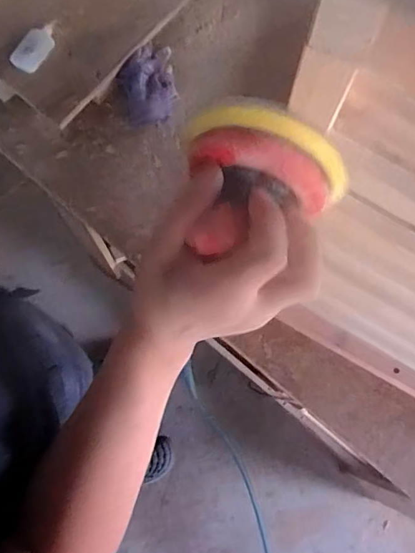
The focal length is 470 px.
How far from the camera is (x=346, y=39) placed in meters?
0.234

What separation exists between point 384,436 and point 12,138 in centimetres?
77.5

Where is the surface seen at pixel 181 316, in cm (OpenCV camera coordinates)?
(-1.8, 2.8, 32.5)

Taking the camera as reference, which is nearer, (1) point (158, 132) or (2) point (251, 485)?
(1) point (158, 132)

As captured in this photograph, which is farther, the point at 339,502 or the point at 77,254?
the point at 77,254

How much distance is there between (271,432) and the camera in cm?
138.5

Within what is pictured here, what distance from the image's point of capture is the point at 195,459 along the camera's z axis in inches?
54.47

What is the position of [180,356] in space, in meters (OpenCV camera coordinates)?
(-0.022, 0.064, 0.367)

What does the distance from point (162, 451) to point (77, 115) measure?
931 millimetres

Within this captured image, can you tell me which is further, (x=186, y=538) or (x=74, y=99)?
(x=186, y=538)

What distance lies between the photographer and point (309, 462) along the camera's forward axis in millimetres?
1322

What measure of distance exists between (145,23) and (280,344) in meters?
0.595

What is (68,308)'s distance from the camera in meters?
1.454

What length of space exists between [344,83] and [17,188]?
136.7cm

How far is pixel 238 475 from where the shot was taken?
132.3 cm

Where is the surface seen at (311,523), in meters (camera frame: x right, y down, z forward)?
(0.296, 0.705, 1.293)

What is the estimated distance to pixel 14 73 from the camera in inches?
32.08

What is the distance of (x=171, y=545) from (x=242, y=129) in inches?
49.84

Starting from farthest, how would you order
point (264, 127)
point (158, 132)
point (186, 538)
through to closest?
1. point (186, 538)
2. point (158, 132)
3. point (264, 127)

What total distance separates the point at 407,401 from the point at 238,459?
750mm

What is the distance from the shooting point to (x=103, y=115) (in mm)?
877

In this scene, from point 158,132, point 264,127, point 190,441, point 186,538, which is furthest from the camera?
point 190,441

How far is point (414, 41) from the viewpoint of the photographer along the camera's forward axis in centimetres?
21.8
